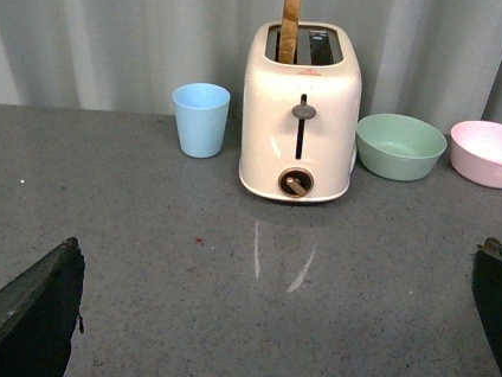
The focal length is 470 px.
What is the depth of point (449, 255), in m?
0.511
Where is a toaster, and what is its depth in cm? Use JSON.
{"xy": [301, 107], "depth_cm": 47.8}
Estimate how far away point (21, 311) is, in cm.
7.4
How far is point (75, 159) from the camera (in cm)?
65.3
